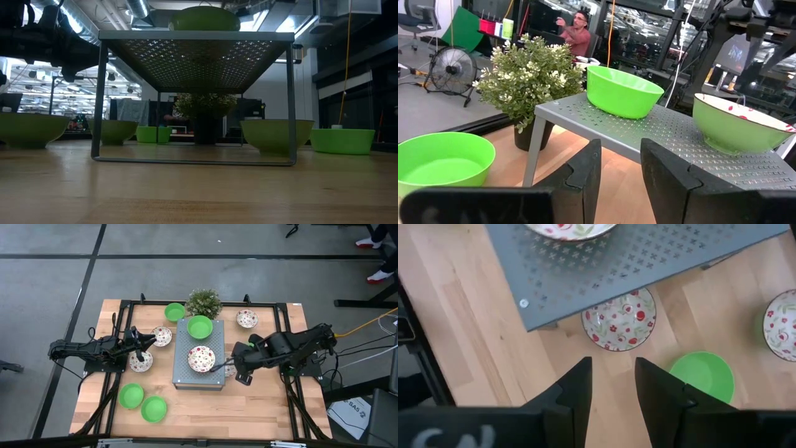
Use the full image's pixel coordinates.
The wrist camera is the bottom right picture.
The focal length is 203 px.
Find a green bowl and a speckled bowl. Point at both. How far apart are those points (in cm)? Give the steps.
Green bowl: at (702, 375), depth ≈ 38.6 cm
Speckled bowl: at (620, 320), depth ≈ 37.4 cm
Difference across the image ≈ 19.2 cm
Depth difference = 38.6 - 37.4 = 1.2 cm
Straight-line distance = √(difference across the image² + depth difference²) = √(19.2² + 1.2²) = 19.2 cm
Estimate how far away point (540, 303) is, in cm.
23.0
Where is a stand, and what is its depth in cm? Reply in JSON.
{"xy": [647, 261], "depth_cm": 23.7}
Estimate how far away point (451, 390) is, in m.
0.38
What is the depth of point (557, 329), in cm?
38.8
